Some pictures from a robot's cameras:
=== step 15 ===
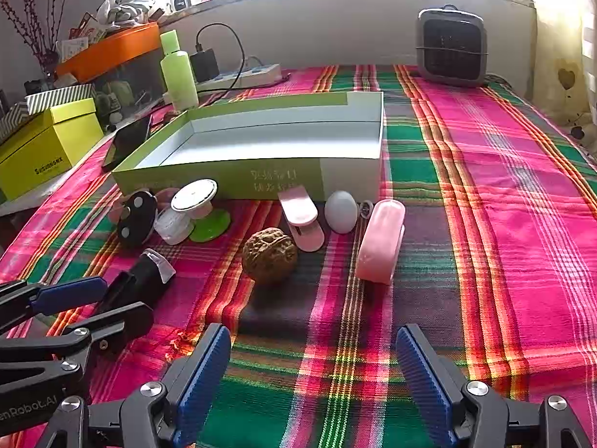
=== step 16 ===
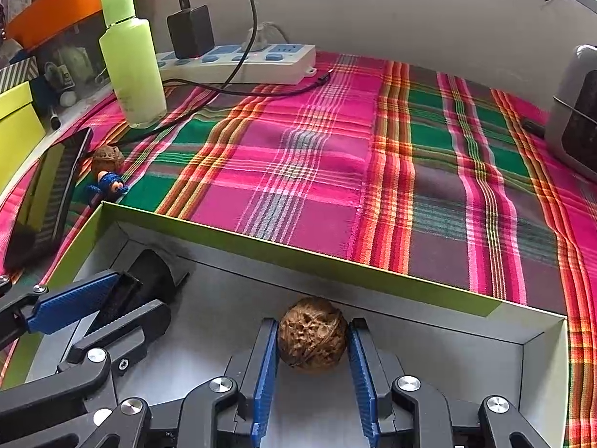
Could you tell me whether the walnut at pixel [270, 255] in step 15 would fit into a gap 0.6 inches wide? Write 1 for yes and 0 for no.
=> 0
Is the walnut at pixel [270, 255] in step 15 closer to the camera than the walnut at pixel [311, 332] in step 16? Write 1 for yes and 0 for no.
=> 0
